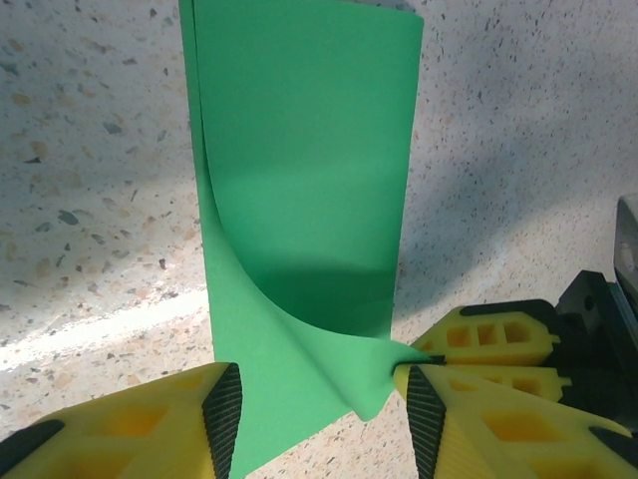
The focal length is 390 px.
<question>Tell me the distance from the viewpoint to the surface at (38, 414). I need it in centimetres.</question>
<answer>11.2 centimetres</answer>
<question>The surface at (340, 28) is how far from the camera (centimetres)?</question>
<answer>13.6 centimetres</answer>
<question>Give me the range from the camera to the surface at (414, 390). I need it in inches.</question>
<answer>3.4 inches</answer>
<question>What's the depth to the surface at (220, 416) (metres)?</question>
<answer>0.079 metres</answer>
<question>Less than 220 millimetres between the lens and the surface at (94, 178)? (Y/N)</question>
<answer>Y</answer>
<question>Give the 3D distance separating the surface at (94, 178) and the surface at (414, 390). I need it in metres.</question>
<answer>0.097 metres</answer>
